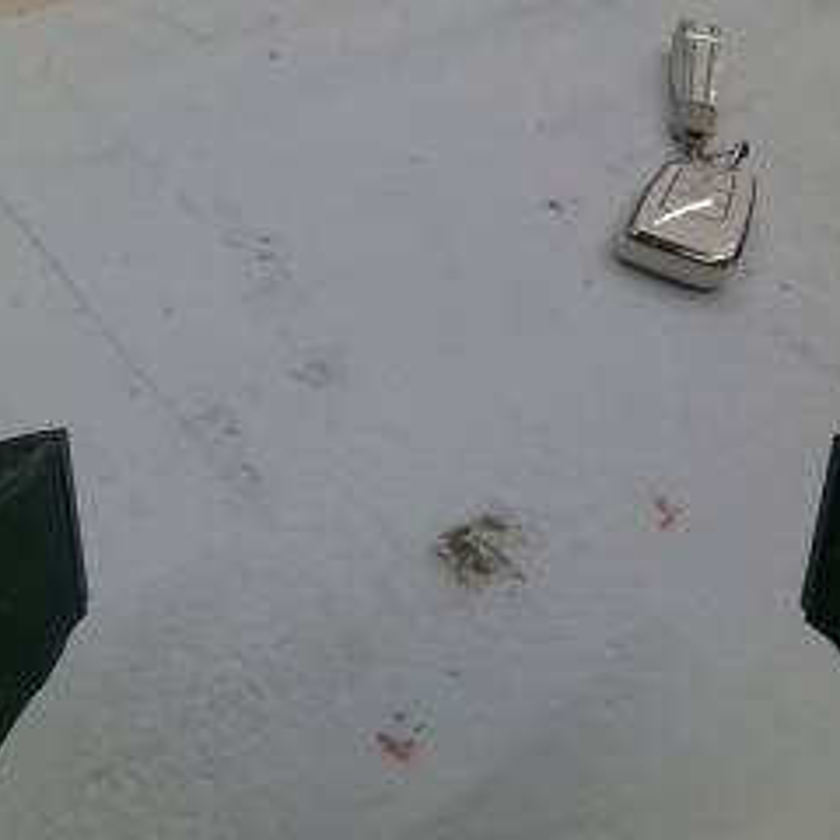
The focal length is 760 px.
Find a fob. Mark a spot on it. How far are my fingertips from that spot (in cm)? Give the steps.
Where the fingertips would meet: pixel (432, 470), depth ~ 11.4 cm
Fob: pixel (684, 236), depth ~ 26.6 cm
Ahead = object depth - fingertip depth = 26.6 - 11.4 = 15.2 cm
Right of the fingertips ~ 10.1 cm
Down from the fingertips ~ -7.2 cm
Total distance = sqrt(ahead**2 + right**2 + down**2) = sqrt(15.2**2 + 10.1**2 + (-7.2)**2) = 19.6 cm
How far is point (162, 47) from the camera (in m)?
0.350
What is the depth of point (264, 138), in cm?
31.0
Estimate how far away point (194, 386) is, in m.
0.226
